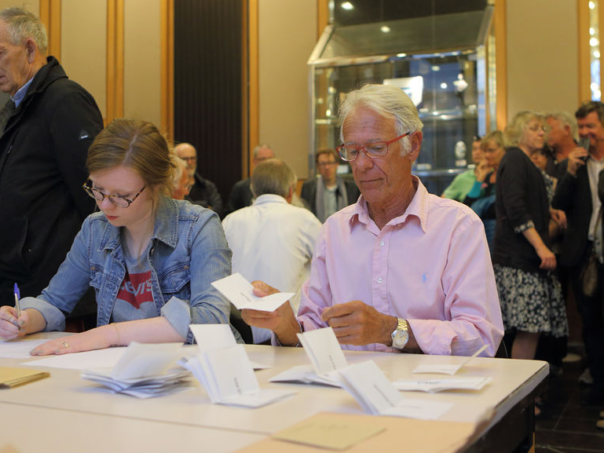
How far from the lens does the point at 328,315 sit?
1615mm

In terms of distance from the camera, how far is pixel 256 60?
768cm

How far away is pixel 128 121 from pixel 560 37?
17.8ft

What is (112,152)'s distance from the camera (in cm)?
210

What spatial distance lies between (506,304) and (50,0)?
17.9ft

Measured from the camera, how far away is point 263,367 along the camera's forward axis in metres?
1.62

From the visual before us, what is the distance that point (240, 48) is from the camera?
302 inches

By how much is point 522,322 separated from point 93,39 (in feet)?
18.5

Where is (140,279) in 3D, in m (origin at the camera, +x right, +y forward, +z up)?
(-0.49, 2.16, -0.16)

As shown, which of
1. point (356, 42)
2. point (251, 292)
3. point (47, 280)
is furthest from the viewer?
point (356, 42)

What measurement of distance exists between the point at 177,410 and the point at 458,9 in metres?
6.35

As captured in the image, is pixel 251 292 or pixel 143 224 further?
pixel 143 224

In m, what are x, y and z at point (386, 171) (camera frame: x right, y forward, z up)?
(0.24, 2.04, 0.16)

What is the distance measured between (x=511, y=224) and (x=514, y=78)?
317cm

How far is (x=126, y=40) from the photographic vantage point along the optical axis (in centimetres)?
790

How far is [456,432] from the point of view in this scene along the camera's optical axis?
1055 mm

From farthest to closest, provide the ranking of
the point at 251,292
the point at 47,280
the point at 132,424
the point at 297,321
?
the point at 47,280 > the point at 297,321 > the point at 251,292 > the point at 132,424

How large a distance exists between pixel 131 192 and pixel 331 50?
5251mm

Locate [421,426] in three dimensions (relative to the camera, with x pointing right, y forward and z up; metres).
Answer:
(0.19, 1.10, -0.31)

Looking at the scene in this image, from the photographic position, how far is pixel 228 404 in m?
1.29

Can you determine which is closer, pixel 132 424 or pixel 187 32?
pixel 132 424

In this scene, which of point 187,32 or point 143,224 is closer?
point 143,224

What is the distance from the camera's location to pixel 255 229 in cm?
364
